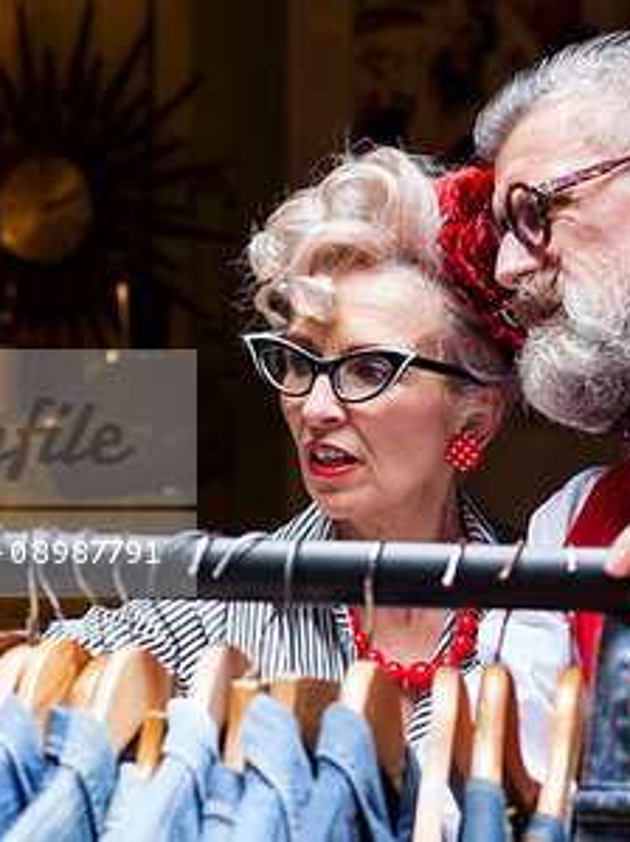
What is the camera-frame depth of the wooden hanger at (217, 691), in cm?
134.4
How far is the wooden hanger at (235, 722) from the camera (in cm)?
132.0
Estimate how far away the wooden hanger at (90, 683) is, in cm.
134.6
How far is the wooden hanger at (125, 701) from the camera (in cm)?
134.4
